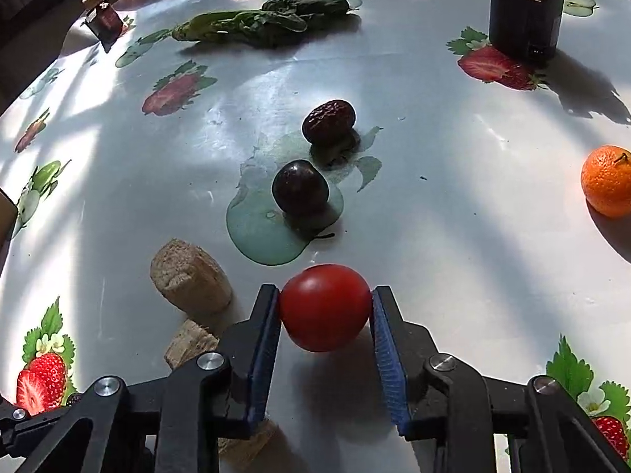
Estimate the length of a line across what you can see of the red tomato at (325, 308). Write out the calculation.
Actual span ~ 3.1 cm
Endpoints: (325, 264), (325, 352)
Apparent span = 352 - 264 = 88 px
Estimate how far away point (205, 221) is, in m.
0.18
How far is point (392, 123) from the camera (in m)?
0.20
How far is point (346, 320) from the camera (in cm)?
10.9
